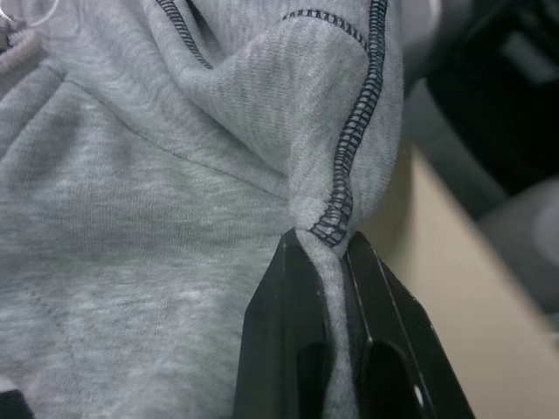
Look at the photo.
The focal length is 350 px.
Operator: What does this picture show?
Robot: A close-up of grey fabric with dark stitching, with an edge of it held between two black gripper fingers.
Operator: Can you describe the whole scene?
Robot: A heathered grey garment with dark seam stitching fills the left and middle of the view, and a black gripper pinches part of it at the bottom. Behind it on the right is a blurry tan surface, with dark and grey shapes beyond it.
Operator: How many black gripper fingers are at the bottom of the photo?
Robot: There are two black gripper fingers.
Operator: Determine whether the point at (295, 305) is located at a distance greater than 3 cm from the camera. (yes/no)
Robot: yes
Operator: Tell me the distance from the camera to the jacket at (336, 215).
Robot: 7.6 cm
